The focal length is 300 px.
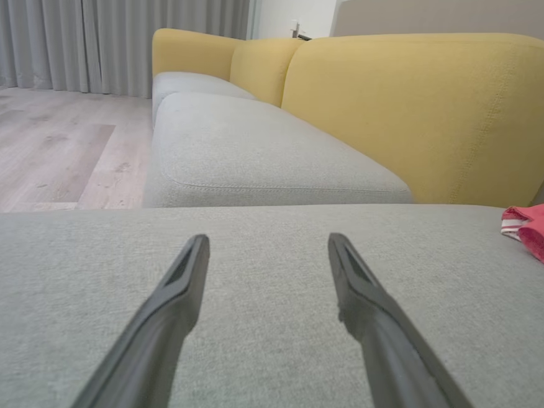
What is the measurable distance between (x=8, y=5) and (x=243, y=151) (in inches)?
132.86

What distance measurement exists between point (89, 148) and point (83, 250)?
155.6 centimetres

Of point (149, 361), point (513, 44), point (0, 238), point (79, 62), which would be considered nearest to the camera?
point (149, 361)

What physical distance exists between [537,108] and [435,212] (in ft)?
1.30

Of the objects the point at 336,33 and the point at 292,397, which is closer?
the point at 292,397

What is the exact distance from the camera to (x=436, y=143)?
2.285 ft

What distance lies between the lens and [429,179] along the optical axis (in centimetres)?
71.0

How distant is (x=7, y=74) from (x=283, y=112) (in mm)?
3031

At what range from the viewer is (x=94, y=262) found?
0.22 metres

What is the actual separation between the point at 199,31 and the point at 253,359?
11.616 feet

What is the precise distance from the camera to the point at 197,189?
0.50m

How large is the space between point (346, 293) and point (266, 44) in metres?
1.98

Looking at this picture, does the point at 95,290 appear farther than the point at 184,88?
No

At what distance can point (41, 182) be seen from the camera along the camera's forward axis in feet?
3.68

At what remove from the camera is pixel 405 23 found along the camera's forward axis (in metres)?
1.21

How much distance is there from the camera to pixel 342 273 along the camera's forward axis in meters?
0.09

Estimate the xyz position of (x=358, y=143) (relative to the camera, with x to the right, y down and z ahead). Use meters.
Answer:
(0.266, -0.188, 0.955)

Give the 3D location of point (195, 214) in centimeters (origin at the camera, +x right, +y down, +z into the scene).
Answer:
(-8.2, 1.1, 32.4)

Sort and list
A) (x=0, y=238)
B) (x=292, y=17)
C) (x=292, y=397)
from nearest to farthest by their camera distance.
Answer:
(x=292, y=397), (x=0, y=238), (x=292, y=17)

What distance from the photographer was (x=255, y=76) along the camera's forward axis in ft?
6.24

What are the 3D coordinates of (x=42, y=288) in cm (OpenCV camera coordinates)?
(-14.8, 5.4, 18.6)

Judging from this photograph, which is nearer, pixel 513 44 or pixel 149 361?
pixel 149 361

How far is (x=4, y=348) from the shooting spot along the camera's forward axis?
0.474 feet
